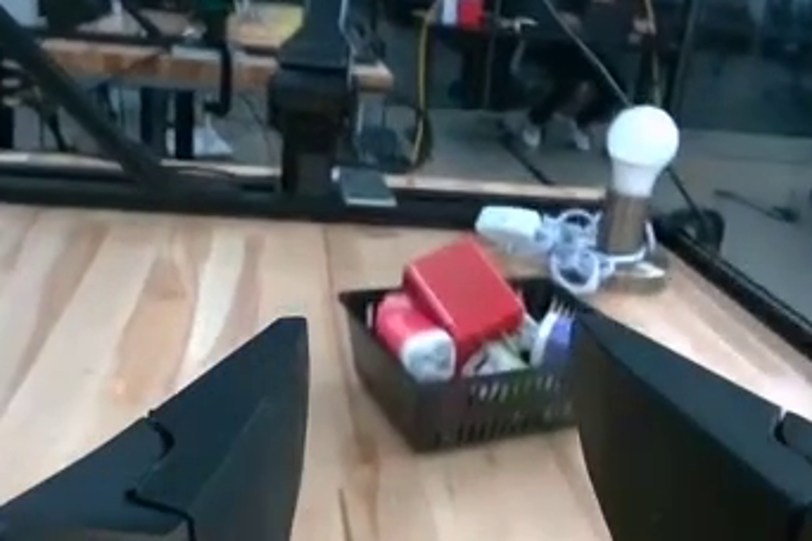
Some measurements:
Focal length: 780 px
Do you know how wide the white bulb at <642, 134> is?
1. 2.1 in
2. 4.2 in

1. 2.1 in

distance camera the black tray
1. 15.9 in
2. 9.0 in

1. 15.9 in

